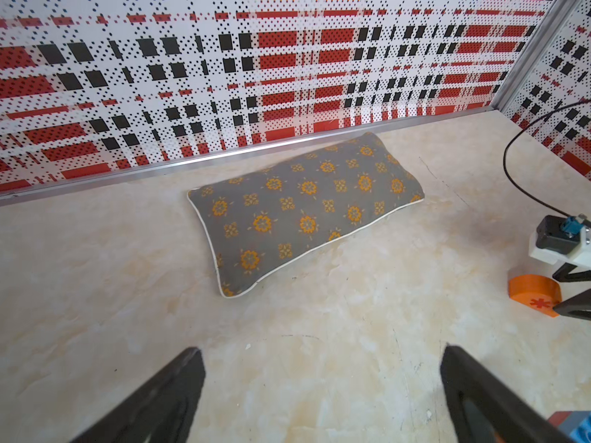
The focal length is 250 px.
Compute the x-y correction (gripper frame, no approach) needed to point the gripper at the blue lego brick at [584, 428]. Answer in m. right 0.223 m, down 0.155 m
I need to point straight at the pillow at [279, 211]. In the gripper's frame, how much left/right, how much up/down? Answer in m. left 0.059 m, down 0.061 m
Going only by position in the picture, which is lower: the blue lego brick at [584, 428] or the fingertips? the blue lego brick at [584, 428]
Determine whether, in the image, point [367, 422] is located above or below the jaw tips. below
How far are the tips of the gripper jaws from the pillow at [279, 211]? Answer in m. 0.268 m
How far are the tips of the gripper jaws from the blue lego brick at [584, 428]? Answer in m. 0.276 m
